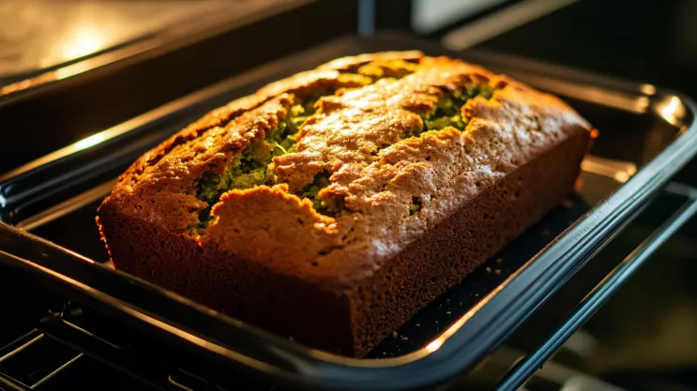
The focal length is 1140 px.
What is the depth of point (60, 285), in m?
0.418
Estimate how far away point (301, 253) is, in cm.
43.1
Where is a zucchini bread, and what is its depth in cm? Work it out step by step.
Location: (344, 194)
Endpoints: (112, 250), (588, 134)
Apparent size = sqrt((588 - 112)**2 + (250 - 134)**2) = 490 px
Physical size ~ 20.5 cm
Distance from the camera = focal length * physical size / apparent size = 1140 * 20.5 / 490 = 47.7 cm
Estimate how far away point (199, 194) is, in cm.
47.3
